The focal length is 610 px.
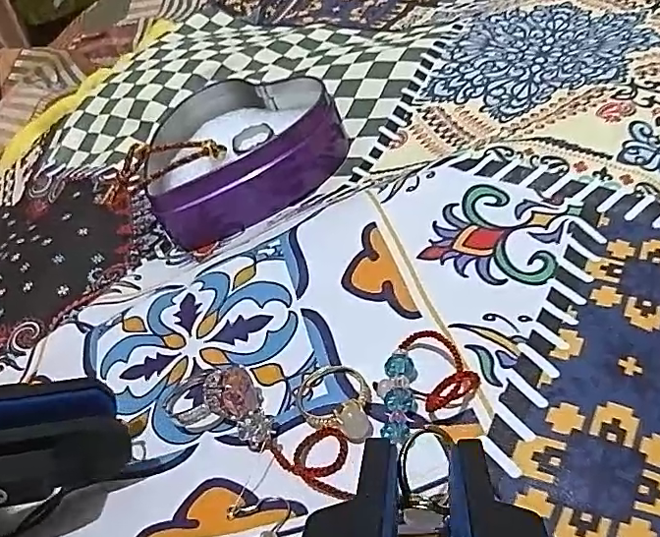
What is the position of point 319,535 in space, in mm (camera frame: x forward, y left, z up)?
(90, 2, -42)

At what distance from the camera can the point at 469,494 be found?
0.096 metres

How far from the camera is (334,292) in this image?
0.191 meters

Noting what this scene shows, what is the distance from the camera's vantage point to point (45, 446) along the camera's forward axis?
0.138 meters

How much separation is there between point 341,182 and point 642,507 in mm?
201

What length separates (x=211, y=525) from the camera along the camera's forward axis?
13.9 centimetres

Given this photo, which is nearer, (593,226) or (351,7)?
(593,226)

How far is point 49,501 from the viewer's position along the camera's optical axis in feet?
0.465

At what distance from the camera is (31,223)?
1.196 ft

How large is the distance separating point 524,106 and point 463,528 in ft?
0.740

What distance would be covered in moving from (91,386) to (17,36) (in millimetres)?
1910

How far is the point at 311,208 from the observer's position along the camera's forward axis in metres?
0.259

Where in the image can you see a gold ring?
[422, 447]

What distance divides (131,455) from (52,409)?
0.084ft

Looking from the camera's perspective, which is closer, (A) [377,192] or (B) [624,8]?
(A) [377,192]

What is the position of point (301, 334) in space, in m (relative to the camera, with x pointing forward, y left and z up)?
(0.183, 0.009, -0.020)

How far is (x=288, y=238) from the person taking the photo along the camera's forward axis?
0.219 metres

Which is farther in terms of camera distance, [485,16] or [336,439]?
[485,16]
